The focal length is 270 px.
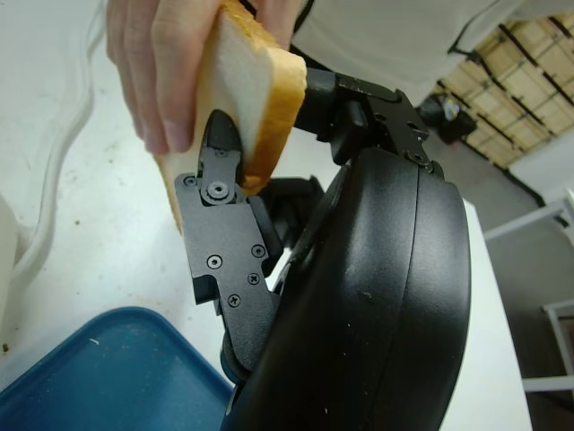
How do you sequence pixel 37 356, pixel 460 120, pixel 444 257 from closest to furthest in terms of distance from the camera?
pixel 444 257 → pixel 37 356 → pixel 460 120

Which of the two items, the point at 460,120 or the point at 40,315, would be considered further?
the point at 460,120

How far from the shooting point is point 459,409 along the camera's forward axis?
0.29m

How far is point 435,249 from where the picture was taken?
0.06m

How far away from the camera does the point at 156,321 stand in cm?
18.6

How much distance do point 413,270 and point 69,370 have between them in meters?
0.20

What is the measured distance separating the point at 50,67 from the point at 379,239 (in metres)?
0.34

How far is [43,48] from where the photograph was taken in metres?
0.26

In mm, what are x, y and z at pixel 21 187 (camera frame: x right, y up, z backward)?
(-189, 17, -195)

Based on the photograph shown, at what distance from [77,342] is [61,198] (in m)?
0.11

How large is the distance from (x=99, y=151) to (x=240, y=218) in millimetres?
224

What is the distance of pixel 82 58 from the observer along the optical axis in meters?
0.27

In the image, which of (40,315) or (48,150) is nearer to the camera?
(40,315)

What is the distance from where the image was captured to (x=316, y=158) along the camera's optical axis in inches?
15.83

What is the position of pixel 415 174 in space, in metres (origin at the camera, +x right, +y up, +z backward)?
(0.038, 0.010, -0.074)

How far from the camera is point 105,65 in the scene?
283mm

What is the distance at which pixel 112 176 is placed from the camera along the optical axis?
0.23m
